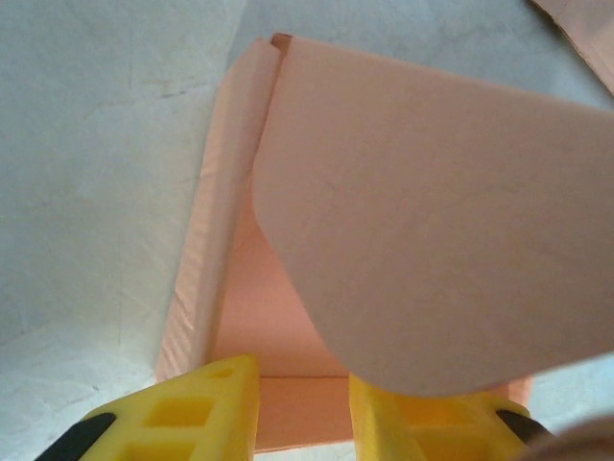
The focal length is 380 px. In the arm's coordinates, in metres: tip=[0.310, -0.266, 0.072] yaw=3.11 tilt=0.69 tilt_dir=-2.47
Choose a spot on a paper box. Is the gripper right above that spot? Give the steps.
Paper box: pixel (401, 225)
Where the gripper would land: (227, 325)
Gap right in the picture: about -0.001 m
Gap up in the picture: about 0.037 m
Picture right, in the arm's axes = (cos(yaw), sin(yaw)) = (cos(3.11), sin(3.11)) = (-1.000, 0.032)
Picture up, in the arm's axes = (-sin(yaw), cos(yaw)) = (-0.032, -1.000)
Move = gap right * picture right + gap up * picture up = -0.001 * (-1.000, 0.032) + 0.037 * (-0.032, -1.000) = (0.000, -0.037) m
Target = tip + move = (0.310, -0.266) + (0.000, -0.037) = (0.310, -0.303) m
Length of the move = sqrt(0.000^2 + (-0.037)^2) = 0.037 m
Lined up (within 0.02 m)? 0.037 >= 0.02, so no
